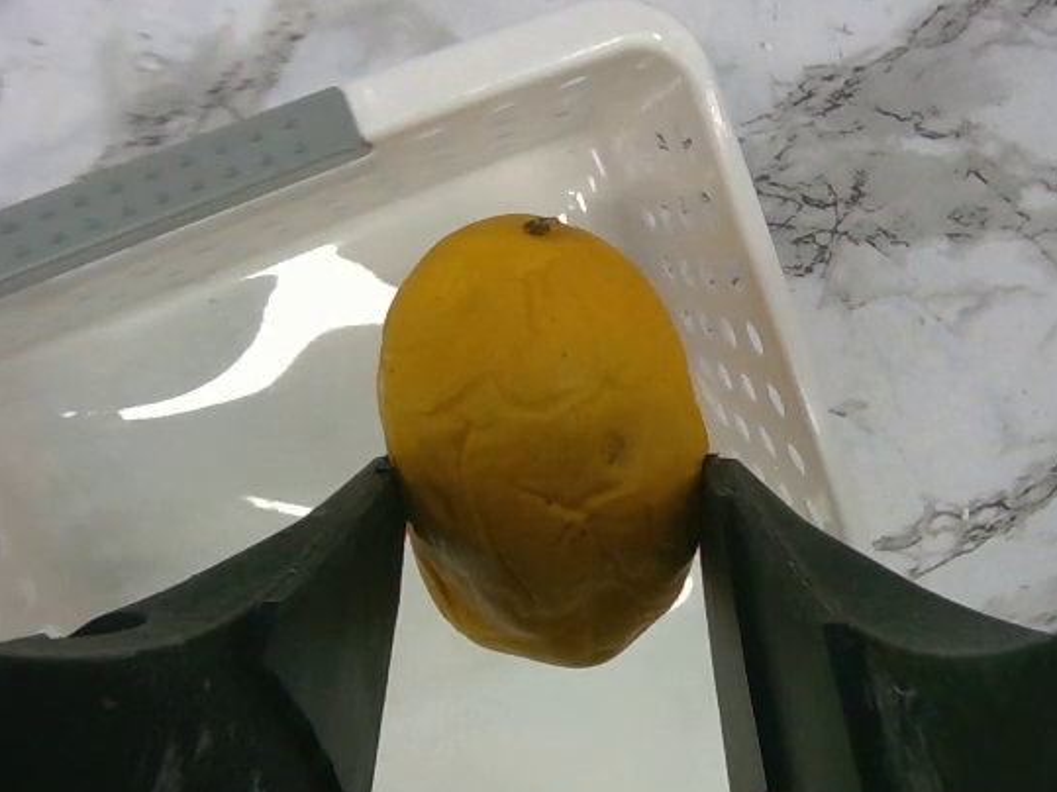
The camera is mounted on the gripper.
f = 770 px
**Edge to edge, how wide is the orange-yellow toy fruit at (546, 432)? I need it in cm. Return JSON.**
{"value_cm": 5.4}

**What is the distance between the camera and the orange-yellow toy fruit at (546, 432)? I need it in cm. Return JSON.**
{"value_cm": 12.0}

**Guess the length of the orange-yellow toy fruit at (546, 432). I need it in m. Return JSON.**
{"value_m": 0.083}

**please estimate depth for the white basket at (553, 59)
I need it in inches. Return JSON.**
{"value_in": 5.4}

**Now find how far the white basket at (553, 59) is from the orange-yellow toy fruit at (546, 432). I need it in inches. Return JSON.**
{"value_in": 2.7}

